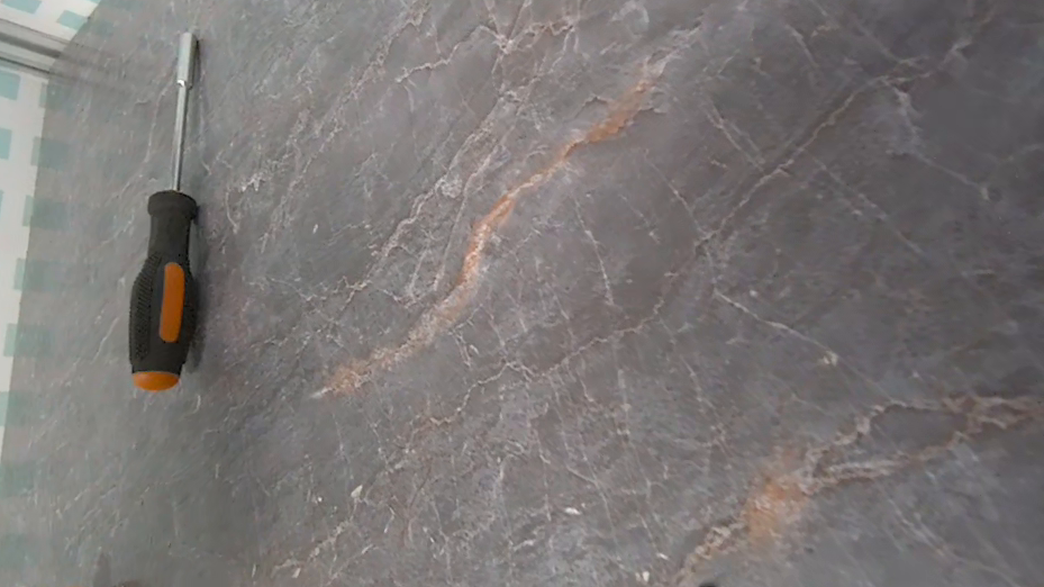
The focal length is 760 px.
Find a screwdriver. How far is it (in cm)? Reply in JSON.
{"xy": [165, 297], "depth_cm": 38.1}
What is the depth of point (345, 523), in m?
0.274
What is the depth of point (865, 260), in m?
0.158
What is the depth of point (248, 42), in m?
0.408
